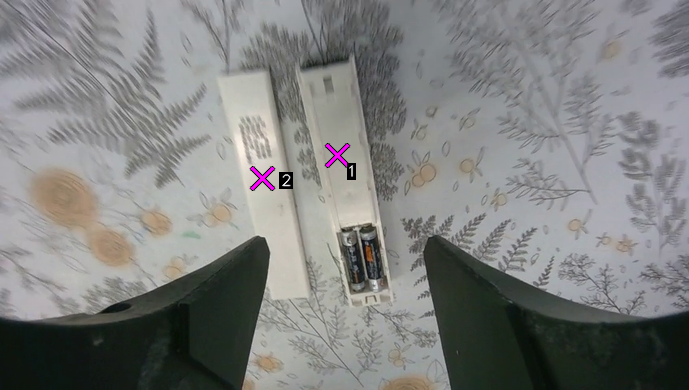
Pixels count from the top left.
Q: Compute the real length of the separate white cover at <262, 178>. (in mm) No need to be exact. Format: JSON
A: {"estimate_mm": 150}
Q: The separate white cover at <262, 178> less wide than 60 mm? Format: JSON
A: {"estimate": true}
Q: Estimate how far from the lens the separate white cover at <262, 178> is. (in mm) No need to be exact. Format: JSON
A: {"estimate_mm": 212}
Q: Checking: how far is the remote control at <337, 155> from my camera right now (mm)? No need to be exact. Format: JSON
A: {"estimate_mm": 187}
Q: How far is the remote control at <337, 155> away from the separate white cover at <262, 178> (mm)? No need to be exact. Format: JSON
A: {"estimate_mm": 54}
